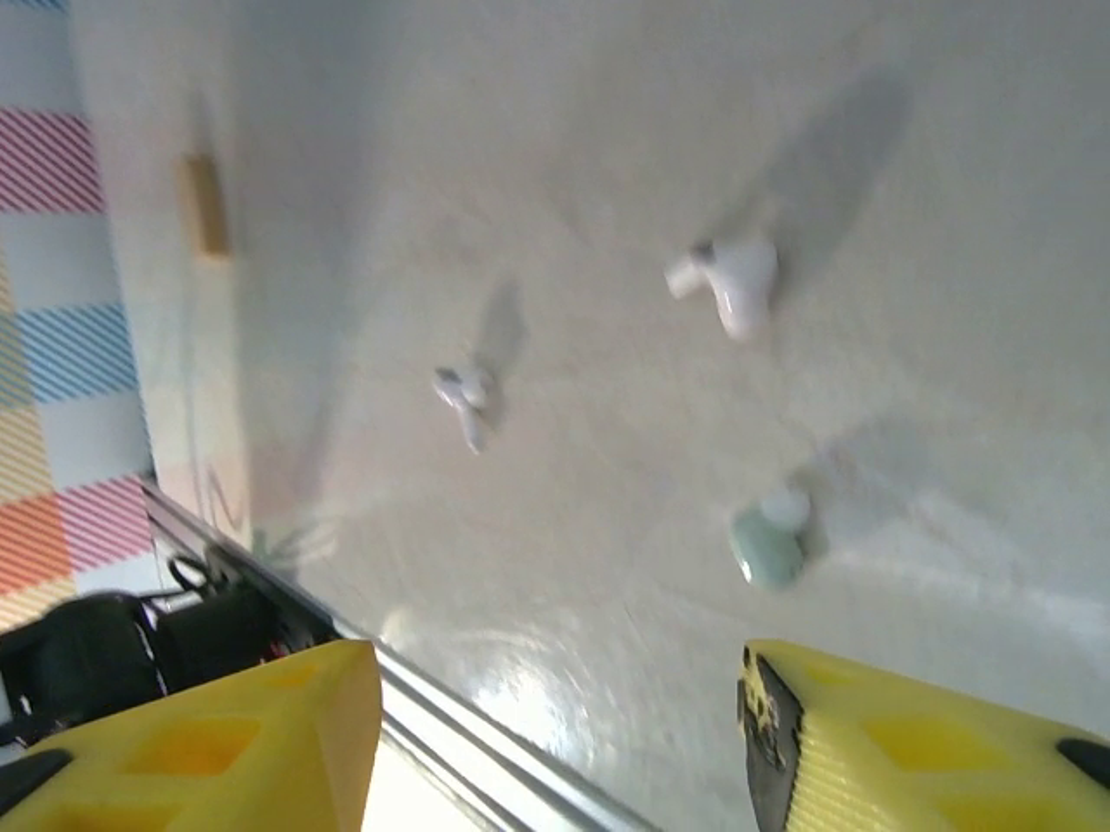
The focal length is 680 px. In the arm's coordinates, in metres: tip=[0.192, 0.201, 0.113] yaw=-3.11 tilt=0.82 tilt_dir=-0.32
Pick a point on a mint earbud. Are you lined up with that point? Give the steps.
Mint earbud: at (767, 546)
Spot straight below the gripper: (857, 503)
Gap right in the image ≈ -0.022 m
Gap up in the image ≈ -0.016 m
Image right, in the arm's axes = (cos(yaw), sin(yaw)) = (cos(-3.11), sin(-3.11)) = (-1.000, -0.032)
Image up, in the arm's axes = (-sin(yaw), cos(yaw)) = (0.032, -1.000)
Move = gap right × image right + gap up × image up = -0.022 × (-1.000, -0.032) + (-0.016) × (0.032, -1.000) = (0.021, 0.017) m
Goal = tip + move = (0.192, 0.201) + (0.021, 0.017) = (0.213, 0.218) m
Length of the move = √(0.021² + 0.017²) = 0.027 m
Lined up (within 0.02 m)? 0.027 ≥ 0.02, so no
